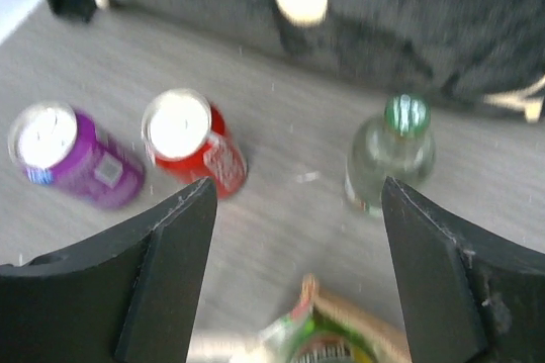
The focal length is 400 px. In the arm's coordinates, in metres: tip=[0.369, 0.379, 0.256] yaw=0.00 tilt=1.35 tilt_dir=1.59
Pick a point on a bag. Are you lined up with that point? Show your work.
Bag: pixel (485, 3)
Where the gripper would land, going straight down: (319, 278)
Gap right in the picture: about 0.114 m
Gap up in the picture: about 0.140 m
Picture right, in the arm's axes = (cos(yaw), sin(yaw)) = (cos(0.00), sin(0.00)) = (1.000, 0.000)
Picture up, in the arm's axes = (-sin(yaw), cos(yaw)) = (0.000, 1.000)
Move = gap right * picture right + gap up * picture up = 0.114 * (1.000, 0.000) + 0.140 * (0.000, 1.000) = (0.114, 0.140) m
Goal = tip + move = (0.369, 0.379) + (0.114, 0.140) = (0.483, 0.519) m
Length of the move = sqrt(0.114^2 + 0.140^2) = 0.181 m
Lined up (within 0.02 m)? 0.181 >= 0.02, so no
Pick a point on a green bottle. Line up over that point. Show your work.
Green bottle: pixel (328, 352)
Where the gripper would land, going straight down: (319, 278)
Gap right in the picture: about 0.009 m
Gap up in the picture: about -0.057 m
Picture right, in the arm's axes = (cos(yaw), sin(yaw)) = (cos(0.00), sin(0.00)) = (1.000, 0.000)
Picture up, in the arm's axes = (-sin(yaw), cos(yaw)) = (0.000, 1.000)
Move = gap right * picture right + gap up * picture up = 0.009 * (1.000, 0.000) + (-0.057) * (0.000, 1.000) = (0.009, -0.057) m
Goal = tip + move = (0.369, 0.379) + (0.009, -0.057) = (0.378, 0.322) m
Length of the move = sqrt(0.009^2 + (-0.057)^2) = 0.058 m
Already lined up (within 0.02 m)? 0.058 >= 0.02, so no
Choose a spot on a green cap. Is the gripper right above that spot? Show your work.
Green cap: pixel (406, 114)
Where the gripper would land, going straight down: (319, 278)
Gap right in the picture: about 0.058 m
Gap up in the picture: about 0.066 m
Picture right, in the arm's axes = (cos(yaw), sin(yaw)) = (cos(0.00), sin(0.00)) = (1.000, 0.000)
Picture up, in the arm's axes = (-sin(yaw), cos(yaw)) = (0.000, 1.000)
Move = gap right * picture right + gap up * picture up = 0.058 * (1.000, 0.000) + 0.066 * (0.000, 1.000) = (0.058, 0.066) m
Goal = tip + move = (0.369, 0.379) + (0.058, 0.066) = (0.427, 0.445) m
Length of the move = sqrt(0.058^2 + 0.066^2) = 0.088 m
Lined up (within 0.02 m)? 0.088 >= 0.02, so no
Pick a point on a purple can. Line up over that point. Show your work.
Purple can: pixel (59, 146)
Where the gripper would land, going straight down: (319, 278)
Gap right in the picture: about -0.192 m
Gap up in the picture: about 0.079 m
Picture right, in the arm's axes = (cos(yaw), sin(yaw)) = (cos(0.00), sin(0.00)) = (1.000, 0.000)
Picture up, in the arm's axes = (-sin(yaw), cos(yaw)) = (0.000, 1.000)
Move = gap right * picture right + gap up * picture up = -0.192 * (1.000, 0.000) + 0.079 * (0.000, 1.000) = (-0.192, 0.079) m
Goal = tip + move = (0.369, 0.379) + (-0.192, 0.079) = (0.177, 0.458) m
Length of the move = sqrt((-0.192)^2 + 0.079^2) = 0.208 m
Already lined up (within 0.02 m)? 0.208 >= 0.02, so no
